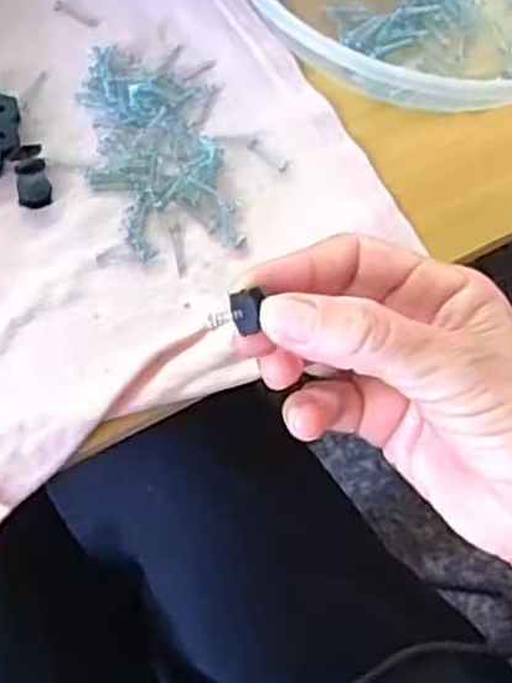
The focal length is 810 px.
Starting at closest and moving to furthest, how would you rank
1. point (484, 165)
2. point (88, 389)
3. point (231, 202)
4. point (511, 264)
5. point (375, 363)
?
point (375, 363) < point (88, 389) < point (231, 202) < point (484, 165) < point (511, 264)

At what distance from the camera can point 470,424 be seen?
0.792 feet

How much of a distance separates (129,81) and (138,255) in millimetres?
80

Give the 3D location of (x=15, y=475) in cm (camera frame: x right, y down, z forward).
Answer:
(-8.7, 4.8, 28.4)

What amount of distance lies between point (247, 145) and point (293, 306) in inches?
4.92

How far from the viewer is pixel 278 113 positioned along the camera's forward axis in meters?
0.350

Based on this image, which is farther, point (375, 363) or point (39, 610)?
point (39, 610)

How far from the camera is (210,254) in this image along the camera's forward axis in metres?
0.324

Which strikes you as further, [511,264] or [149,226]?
[511,264]

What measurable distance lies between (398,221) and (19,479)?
0.595ft

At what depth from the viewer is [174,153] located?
1.098 feet

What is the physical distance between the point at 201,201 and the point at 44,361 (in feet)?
0.298

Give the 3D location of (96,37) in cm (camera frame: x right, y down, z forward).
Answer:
(-7.1, -13.3, 35.5)

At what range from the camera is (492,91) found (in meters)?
0.333

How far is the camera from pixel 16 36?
0.351m

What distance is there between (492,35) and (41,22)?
0.200 metres

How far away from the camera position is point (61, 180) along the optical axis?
32.7 cm

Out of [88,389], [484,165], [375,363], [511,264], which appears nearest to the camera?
[375,363]

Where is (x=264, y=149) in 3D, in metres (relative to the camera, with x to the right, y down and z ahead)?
(0.003, -0.080, 0.343)

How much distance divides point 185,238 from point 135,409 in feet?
0.243

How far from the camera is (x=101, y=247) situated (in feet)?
1.048

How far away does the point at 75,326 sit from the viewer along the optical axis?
306 millimetres

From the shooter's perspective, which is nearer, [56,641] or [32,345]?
[32,345]
